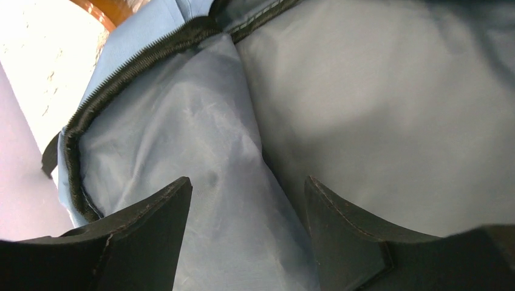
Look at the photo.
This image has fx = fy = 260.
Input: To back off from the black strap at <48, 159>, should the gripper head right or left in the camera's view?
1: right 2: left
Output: 1: right
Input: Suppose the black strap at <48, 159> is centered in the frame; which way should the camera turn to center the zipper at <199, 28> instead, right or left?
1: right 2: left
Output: 1: right
